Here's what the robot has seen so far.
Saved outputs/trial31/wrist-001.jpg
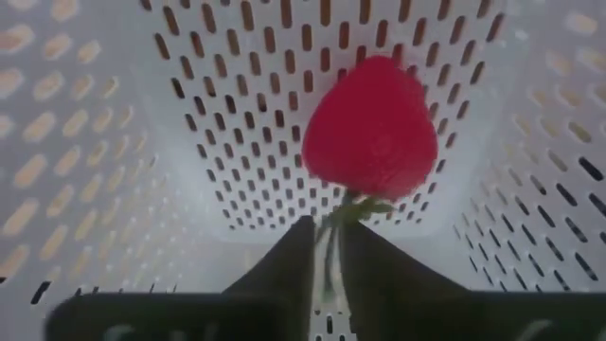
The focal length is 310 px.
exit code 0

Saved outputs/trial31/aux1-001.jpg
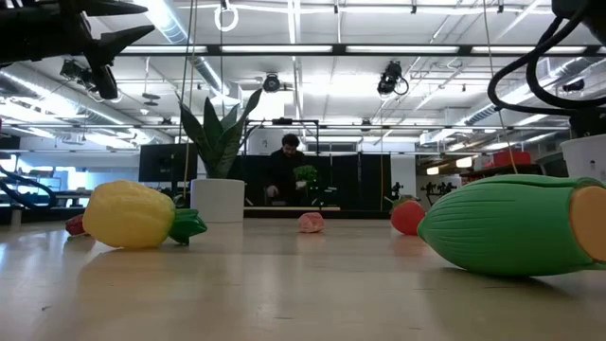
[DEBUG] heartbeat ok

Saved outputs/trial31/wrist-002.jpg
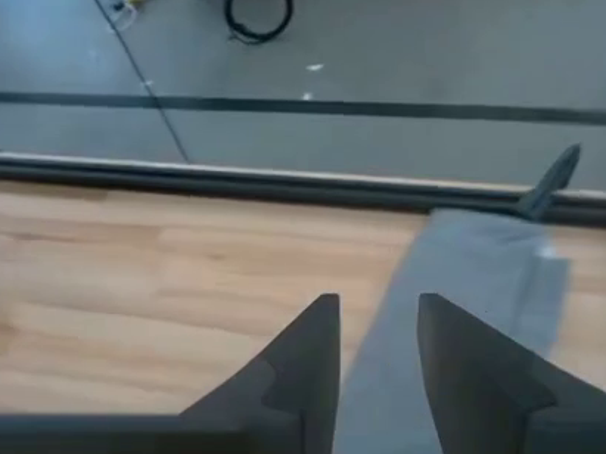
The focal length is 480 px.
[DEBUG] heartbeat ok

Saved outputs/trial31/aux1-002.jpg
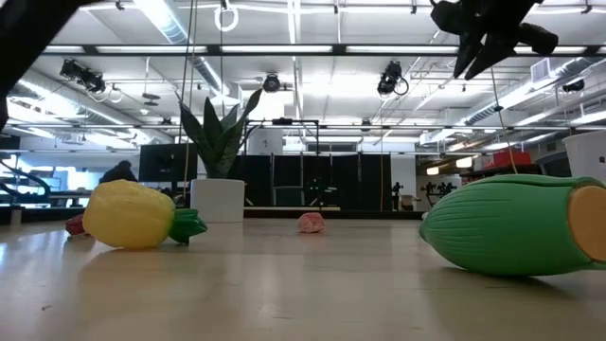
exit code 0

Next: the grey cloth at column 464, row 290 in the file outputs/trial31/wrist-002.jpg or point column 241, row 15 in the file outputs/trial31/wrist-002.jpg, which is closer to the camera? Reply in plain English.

The grey cloth at column 464, row 290 in the file outputs/trial31/wrist-002.jpg, it seems.

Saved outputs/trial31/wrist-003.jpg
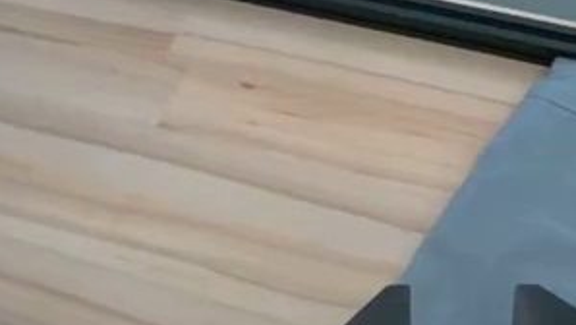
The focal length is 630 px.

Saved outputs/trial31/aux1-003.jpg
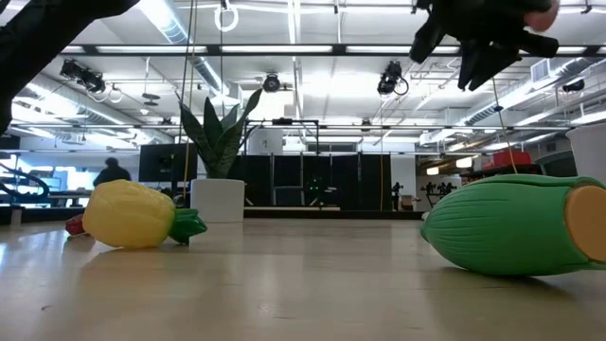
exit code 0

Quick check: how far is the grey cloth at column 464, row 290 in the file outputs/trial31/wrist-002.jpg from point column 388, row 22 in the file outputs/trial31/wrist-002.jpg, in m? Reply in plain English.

My estimate is 1.921 m.

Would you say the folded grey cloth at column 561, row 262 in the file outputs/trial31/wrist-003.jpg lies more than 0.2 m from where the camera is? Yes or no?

yes

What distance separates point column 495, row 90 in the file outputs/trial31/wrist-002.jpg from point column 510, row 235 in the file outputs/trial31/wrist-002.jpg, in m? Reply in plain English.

They're about 1.488 m apart.

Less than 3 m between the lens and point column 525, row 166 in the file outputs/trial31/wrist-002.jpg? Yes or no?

yes

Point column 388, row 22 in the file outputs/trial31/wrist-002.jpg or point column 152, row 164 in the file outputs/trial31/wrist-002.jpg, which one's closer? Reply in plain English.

Point column 152, row 164 in the file outputs/trial31/wrist-002.jpg is closer to the camera.

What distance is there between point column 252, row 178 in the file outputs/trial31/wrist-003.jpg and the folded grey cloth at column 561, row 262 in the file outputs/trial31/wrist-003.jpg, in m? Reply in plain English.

Close to 0.190 m.

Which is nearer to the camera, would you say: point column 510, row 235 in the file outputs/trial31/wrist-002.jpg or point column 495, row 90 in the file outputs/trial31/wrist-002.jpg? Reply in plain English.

Pretty sure it's point column 510, row 235 in the file outputs/trial31/wrist-002.jpg.

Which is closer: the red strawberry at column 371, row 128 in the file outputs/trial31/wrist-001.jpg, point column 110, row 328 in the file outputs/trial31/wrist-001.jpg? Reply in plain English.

Point column 110, row 328 in the file outputs/trial31/wrist-001.jpg is closest.

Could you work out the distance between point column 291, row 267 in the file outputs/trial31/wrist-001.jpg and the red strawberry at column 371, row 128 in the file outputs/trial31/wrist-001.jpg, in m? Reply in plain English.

approx 0.059 m

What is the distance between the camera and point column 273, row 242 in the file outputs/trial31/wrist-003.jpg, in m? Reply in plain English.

About 0.373 m from the camera.

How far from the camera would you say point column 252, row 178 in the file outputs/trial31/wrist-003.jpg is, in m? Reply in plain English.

Close to 0.396 m.

